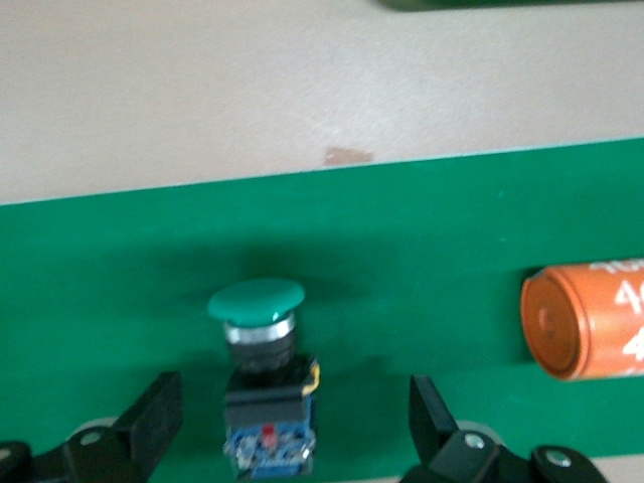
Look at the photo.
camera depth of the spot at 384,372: 6.9 inches
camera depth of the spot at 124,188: 9.4 inches
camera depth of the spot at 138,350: 6.9 inches
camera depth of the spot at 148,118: 9.1 inches
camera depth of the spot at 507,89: 9.0 inches
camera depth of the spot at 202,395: 7.0 inches
